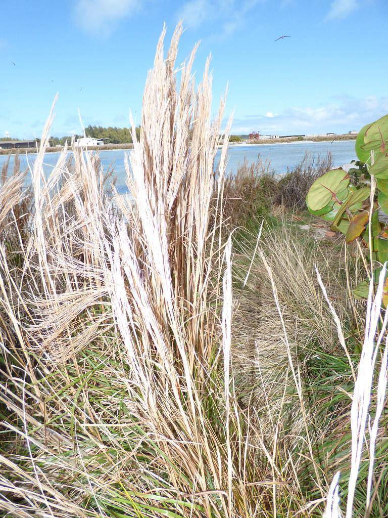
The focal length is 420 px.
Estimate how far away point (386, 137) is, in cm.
118.8
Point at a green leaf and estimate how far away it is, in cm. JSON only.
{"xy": [326, 188], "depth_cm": 131.0}
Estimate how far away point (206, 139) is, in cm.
125.4
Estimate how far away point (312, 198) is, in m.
1.338
